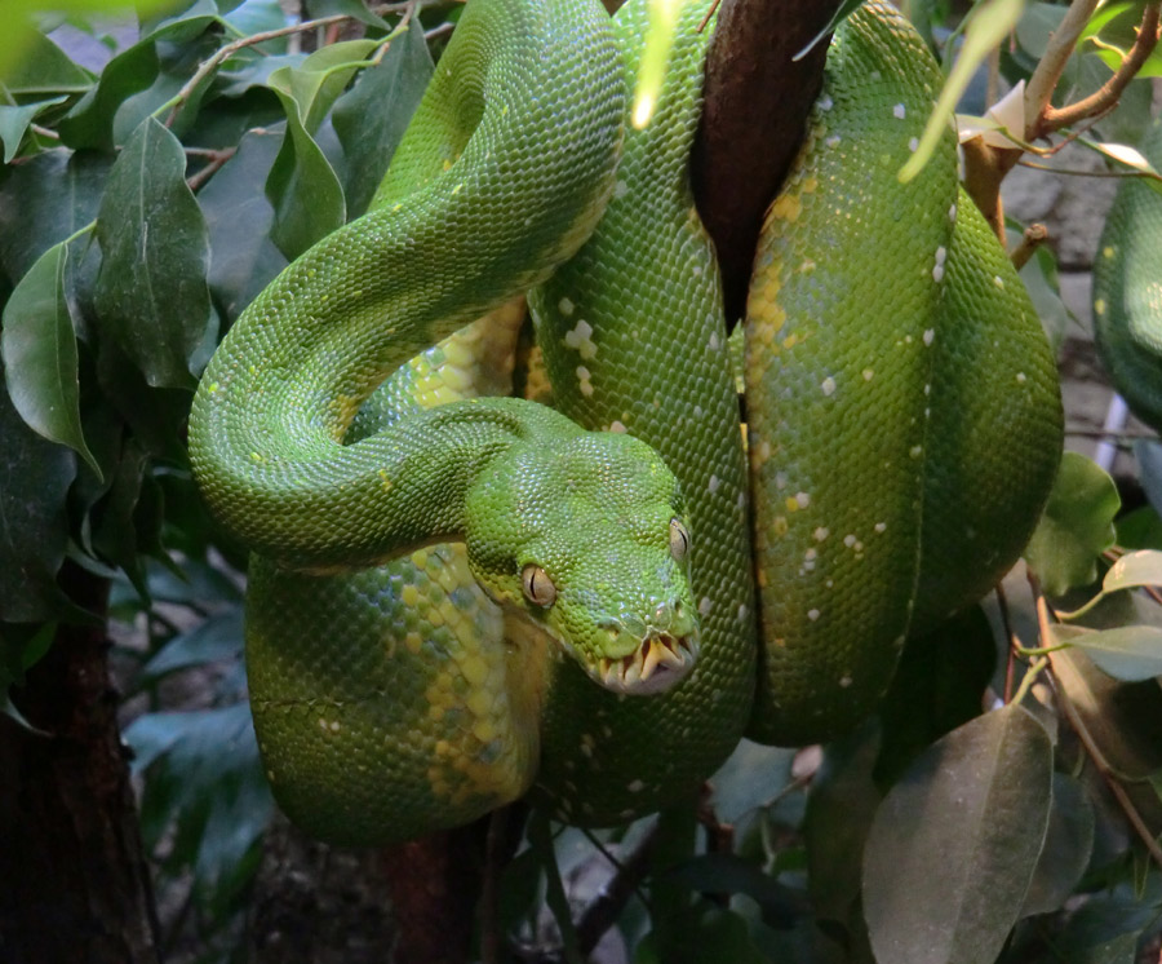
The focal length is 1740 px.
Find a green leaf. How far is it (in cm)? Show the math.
Pixel: (152, 259)
Edges: (145, 122), (160, 385)
Apparent size = sqrt((160 - 145)^2 + (385 - 122)^2) = 263 px
Physical size: about 7.0 cm
Depth = focal length * physical size / apparent size = 1740 * 7.0 / 263 = 46.3 cm
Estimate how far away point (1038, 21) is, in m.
0.610
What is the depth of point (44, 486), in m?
0.496
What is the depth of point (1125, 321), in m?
0.600
